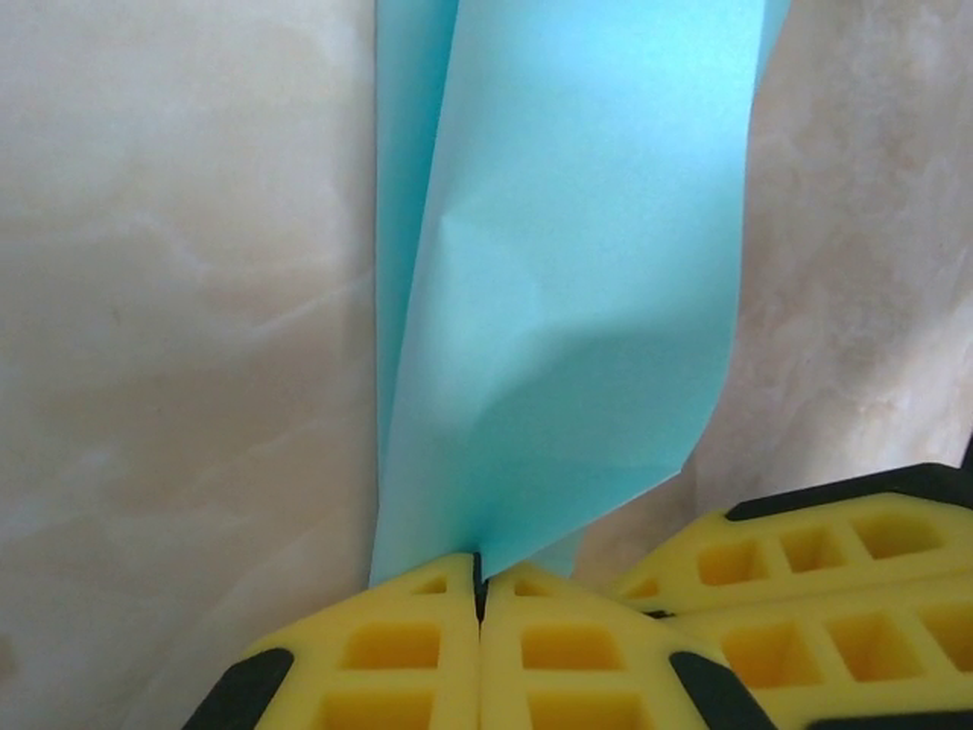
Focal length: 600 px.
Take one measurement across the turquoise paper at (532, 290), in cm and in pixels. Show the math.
Actual size ≈ 4.5 cm
Opposite edges: (378, 289), (738, 292)
Size in pixels = √((738 − 378)² + (292 − 289)²) = 360 px
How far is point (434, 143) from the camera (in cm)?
7.5
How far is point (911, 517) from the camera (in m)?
0.089
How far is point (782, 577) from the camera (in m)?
0.087
